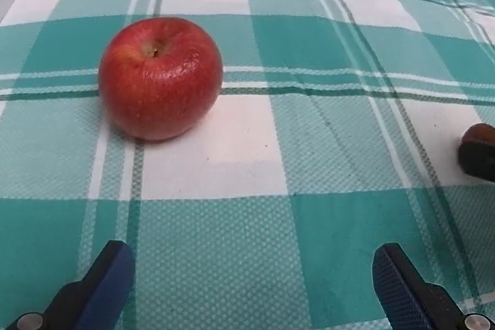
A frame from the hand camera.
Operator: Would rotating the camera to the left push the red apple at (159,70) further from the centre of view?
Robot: No.
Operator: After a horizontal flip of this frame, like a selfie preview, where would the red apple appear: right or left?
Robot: Right.
